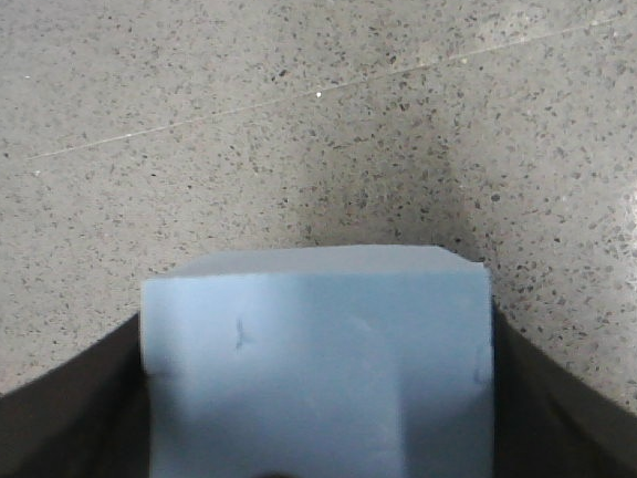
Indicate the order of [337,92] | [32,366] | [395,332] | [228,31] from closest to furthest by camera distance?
1. [395,332]
2. [337,92]
3. [228,31]
4. [32,366]

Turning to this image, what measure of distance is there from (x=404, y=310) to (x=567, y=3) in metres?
0.180

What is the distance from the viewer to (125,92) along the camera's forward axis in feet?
0.985

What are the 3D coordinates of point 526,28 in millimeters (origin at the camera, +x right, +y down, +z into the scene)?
(84, -85, 215)

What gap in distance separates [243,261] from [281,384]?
0.035 meters

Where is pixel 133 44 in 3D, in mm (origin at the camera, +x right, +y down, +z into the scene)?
(-102, -107, 299)

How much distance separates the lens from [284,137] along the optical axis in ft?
0.848

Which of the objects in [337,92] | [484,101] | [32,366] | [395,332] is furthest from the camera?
[32,366]

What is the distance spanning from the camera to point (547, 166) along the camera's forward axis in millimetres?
210

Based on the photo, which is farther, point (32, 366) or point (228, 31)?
point (32, 366)

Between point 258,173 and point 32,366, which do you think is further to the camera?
point 32,366

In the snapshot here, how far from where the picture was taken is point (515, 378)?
8.9 cm

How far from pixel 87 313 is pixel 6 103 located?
0.145m

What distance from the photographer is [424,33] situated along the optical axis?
0.761 ft

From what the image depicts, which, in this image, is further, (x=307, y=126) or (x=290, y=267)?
(x=307, y=126)

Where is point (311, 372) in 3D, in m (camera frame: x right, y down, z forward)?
(-0.001, 0.022, 0.089)

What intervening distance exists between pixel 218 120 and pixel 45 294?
0.147 metres

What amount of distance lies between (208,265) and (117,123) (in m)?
0.219

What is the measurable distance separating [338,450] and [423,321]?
0.081 feet

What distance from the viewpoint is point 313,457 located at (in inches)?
3.52

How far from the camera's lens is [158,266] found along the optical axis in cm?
28.7

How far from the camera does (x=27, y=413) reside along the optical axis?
0.072m

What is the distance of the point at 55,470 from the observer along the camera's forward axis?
0.070 m
